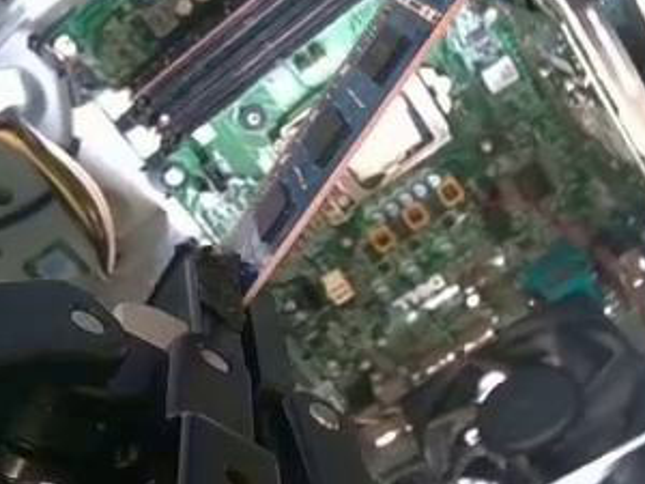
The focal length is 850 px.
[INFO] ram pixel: column 362, row 91
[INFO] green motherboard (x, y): column 512, row 198
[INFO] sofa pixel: no sofa in view
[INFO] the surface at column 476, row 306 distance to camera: 43.8 cm
